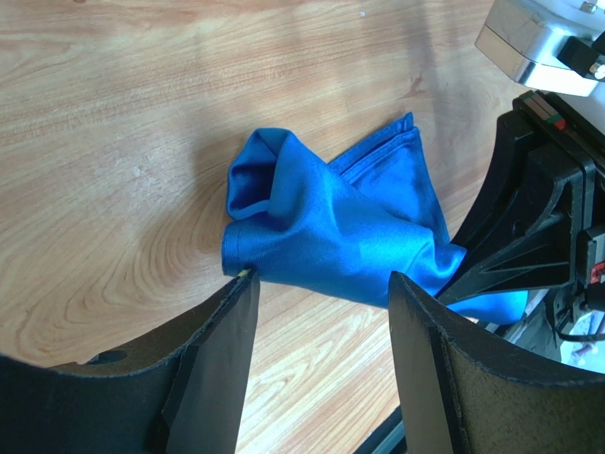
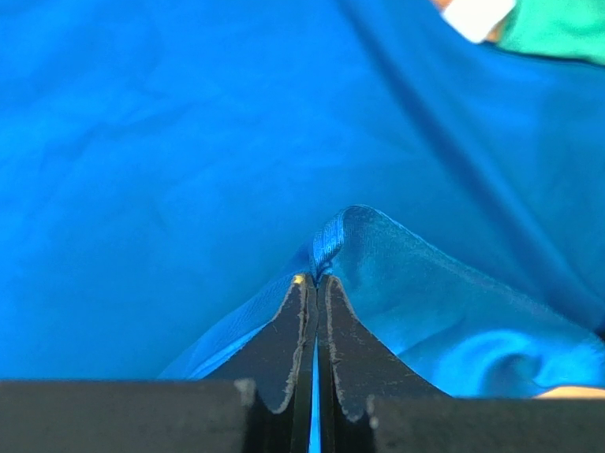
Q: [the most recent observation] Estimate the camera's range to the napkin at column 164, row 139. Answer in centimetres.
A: 32.1
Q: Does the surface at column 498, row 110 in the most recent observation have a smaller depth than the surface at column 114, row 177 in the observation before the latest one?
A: no
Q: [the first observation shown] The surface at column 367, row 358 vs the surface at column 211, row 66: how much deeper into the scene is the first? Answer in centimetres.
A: 8.0
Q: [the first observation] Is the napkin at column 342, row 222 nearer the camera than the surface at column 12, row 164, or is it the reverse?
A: surface at column 12, row 164
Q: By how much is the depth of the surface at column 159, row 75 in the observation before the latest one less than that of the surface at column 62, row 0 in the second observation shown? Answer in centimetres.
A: 17.3
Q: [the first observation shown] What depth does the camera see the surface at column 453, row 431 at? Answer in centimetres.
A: 7.3
